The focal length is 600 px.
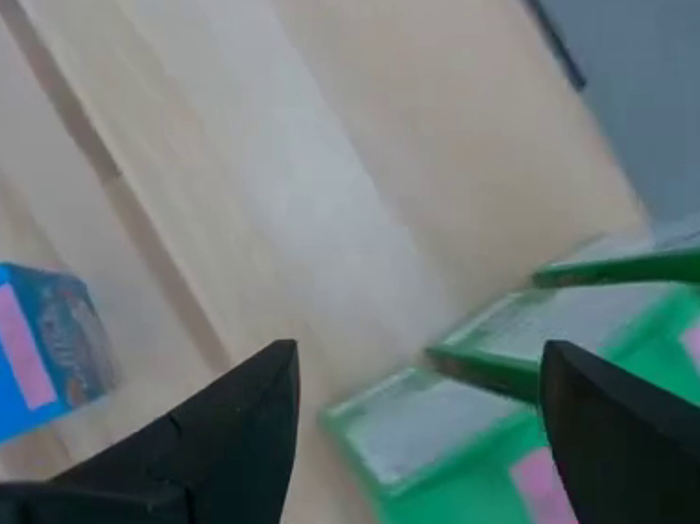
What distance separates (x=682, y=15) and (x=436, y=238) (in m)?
1.507

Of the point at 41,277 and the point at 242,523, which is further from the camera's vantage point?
the point at 41,277

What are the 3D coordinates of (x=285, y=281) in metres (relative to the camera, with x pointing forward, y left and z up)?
(0.247, 0.026, -0.008)

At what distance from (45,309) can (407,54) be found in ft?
0.671

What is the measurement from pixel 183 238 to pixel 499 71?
157 millimetres

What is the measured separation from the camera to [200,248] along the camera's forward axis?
24.4 centimetres

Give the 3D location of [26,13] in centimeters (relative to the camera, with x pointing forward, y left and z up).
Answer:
(24.4, 13.0, 10.0)

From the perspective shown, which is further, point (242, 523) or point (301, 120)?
point (301, 120)

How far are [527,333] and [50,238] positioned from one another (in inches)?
12.21

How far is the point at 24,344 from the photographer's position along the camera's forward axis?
256 millimetres

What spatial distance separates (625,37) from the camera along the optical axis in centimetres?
138.4

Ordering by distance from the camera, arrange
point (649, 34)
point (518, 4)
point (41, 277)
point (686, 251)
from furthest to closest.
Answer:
point (649, 34) > point (41, 277) > point (518, 4) > point (686, 251)

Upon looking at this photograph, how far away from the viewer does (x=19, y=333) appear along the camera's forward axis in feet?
0.840

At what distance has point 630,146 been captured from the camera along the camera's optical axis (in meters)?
1.363

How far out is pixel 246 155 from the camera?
0.817 feet

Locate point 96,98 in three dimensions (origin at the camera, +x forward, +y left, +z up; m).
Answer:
(0.242, 0.101, 0.066)

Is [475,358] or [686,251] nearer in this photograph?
[686,251]

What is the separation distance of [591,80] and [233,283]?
1341 mm

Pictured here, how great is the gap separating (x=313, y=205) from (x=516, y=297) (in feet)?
0.305

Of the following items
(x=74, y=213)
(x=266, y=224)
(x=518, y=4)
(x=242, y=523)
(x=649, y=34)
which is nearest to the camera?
(x=242, y=523)

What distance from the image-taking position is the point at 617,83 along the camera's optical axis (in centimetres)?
137.1

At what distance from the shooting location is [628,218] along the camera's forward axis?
0.272 metres

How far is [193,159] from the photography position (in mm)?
246
